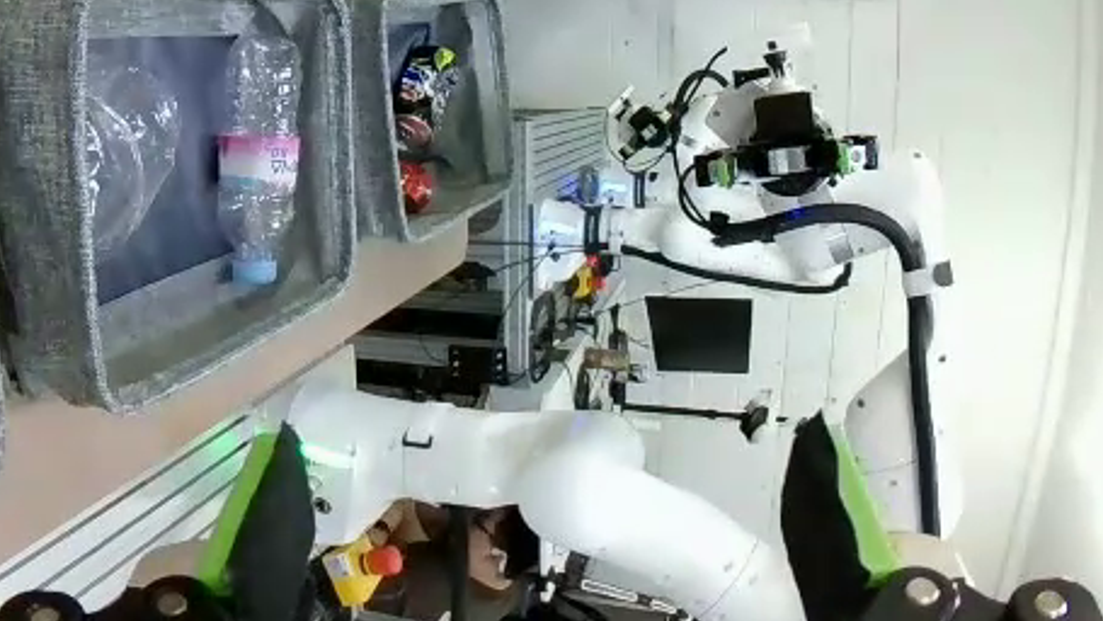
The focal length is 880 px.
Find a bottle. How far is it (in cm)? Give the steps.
Pixel: (260, 141)
Opposite edges: (259, 35), (259, 285)
Size in pixels = 285 - 35 = 250 px
Physical size ≈ 18.0 cm
Distance from the camera = focal length * physical size / size in pixels = 880 * 18.0 / 250 = 63.4 cm
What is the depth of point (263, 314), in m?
0.585
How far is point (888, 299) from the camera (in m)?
3.431
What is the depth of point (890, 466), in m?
0.801
